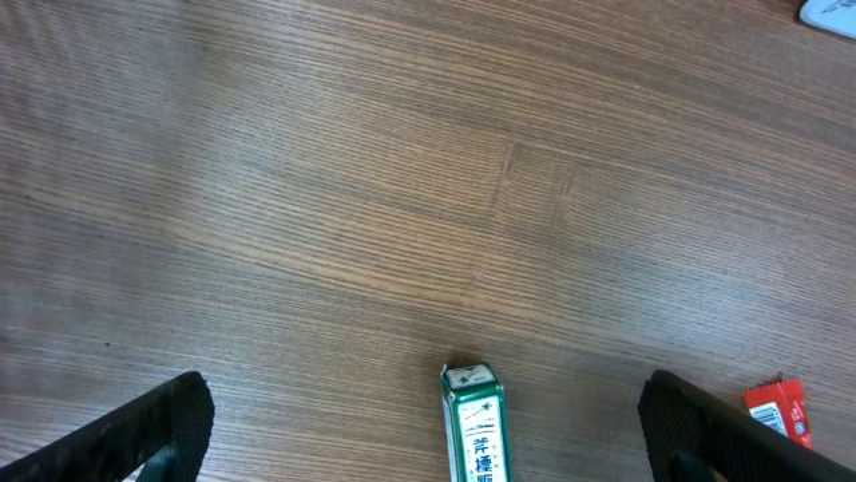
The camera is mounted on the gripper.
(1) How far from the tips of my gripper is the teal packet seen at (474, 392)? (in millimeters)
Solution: Approximately 136 millimeters
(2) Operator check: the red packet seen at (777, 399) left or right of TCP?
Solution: Right
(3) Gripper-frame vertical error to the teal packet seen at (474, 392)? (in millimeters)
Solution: Down by 95 millimeters
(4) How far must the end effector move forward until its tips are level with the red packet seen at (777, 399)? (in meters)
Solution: Approximately 0.130 meters
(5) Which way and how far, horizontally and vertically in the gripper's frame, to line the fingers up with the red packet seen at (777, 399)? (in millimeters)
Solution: Right by 221 millimeters, then down by 137 millimeters
